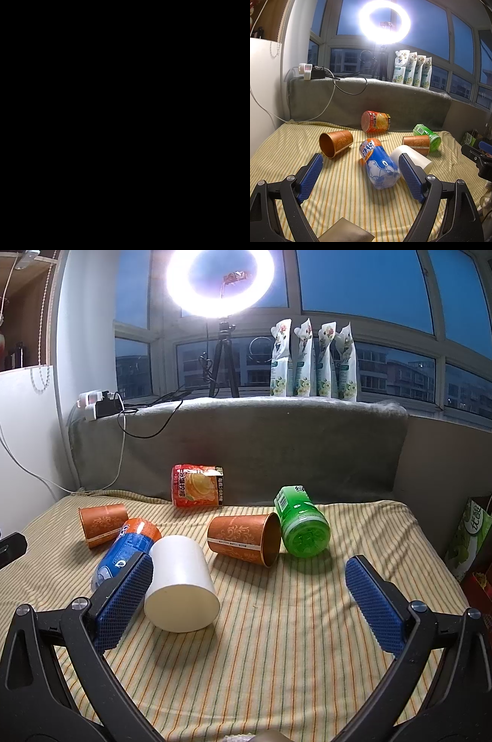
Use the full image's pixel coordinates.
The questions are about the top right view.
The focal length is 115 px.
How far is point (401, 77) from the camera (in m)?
0.60
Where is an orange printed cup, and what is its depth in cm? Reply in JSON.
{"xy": [375, 122], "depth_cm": 41.2}
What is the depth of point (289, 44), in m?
0.39
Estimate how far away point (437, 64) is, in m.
1.06
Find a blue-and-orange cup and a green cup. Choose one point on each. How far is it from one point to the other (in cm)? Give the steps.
Blue-and-orange cup: pixel (379, 164), depth: about 21.5 cm
Green cup: pixel (434, 142), depth: about 33.0 cm
Gap in the image plane: about 21.6 cm
Depth gap = 33.0 - 21.5 = 11.5 cm
Straight-line distance = sqrt(gap in the image plane^2 + depth gap^2) = sqrt(21.6^2 + 11.5^2) = 24.5 cm
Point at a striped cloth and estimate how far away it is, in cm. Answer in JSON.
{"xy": [344, 186], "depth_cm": 22.2}
